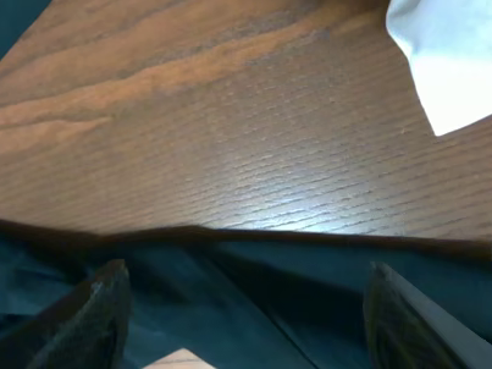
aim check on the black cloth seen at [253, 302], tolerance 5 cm no
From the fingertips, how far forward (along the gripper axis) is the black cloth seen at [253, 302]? ~0.096 m
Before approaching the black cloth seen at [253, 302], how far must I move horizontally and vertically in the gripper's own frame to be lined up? right by 0.003 m / down by 0.102 m
